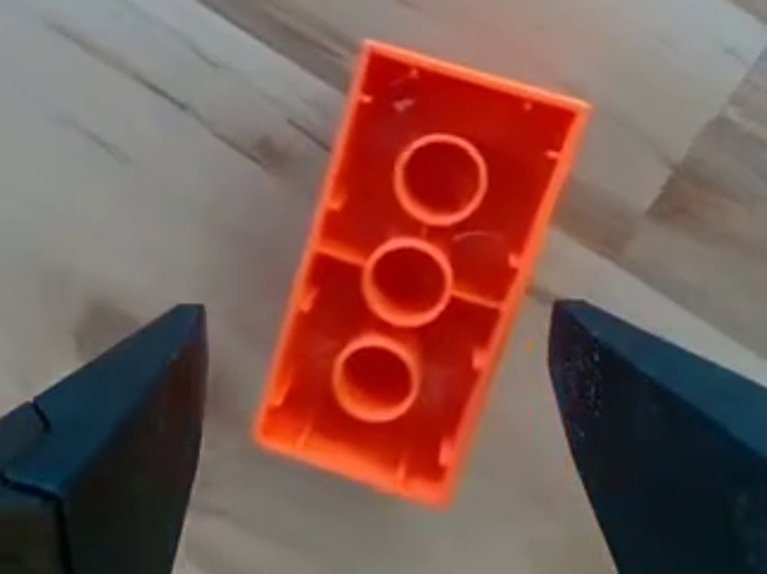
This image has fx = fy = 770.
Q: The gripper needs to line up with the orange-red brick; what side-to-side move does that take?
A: 0.5 cm to the right
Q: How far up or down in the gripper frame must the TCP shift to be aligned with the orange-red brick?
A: 0.2 cm up
